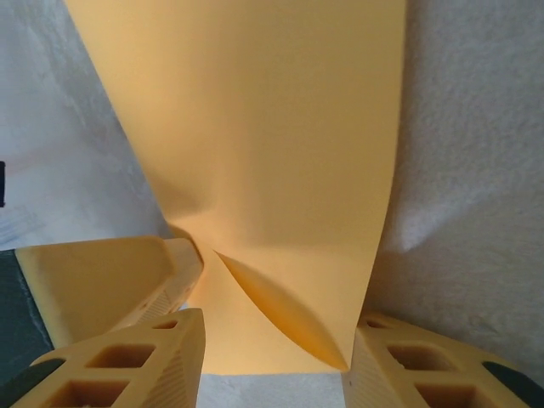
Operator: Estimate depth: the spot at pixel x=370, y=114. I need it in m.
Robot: approximately 0.066 metres
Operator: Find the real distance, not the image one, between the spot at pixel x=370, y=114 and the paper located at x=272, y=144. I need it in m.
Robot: approximately 0.027 metres
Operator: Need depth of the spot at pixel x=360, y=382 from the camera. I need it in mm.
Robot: approximately 73 millimetres
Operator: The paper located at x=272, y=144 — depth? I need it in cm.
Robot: approximately 8.5 centimetres
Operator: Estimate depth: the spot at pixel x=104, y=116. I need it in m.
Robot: approximately 0.142 metres
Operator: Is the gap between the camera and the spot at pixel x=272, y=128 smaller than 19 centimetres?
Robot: yes
